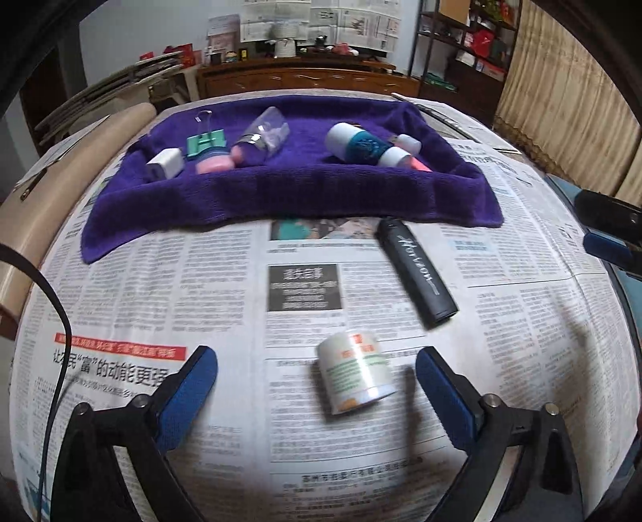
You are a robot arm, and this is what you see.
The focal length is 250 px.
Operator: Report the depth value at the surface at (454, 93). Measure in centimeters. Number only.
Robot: 157.0
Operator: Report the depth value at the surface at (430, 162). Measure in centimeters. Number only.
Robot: 22.7
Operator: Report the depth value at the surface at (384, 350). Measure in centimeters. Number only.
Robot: 12.2
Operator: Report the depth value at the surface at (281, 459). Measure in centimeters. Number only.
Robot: 9.0
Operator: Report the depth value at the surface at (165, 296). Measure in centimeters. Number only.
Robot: 13.3
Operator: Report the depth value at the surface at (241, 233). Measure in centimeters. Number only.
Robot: 16.3
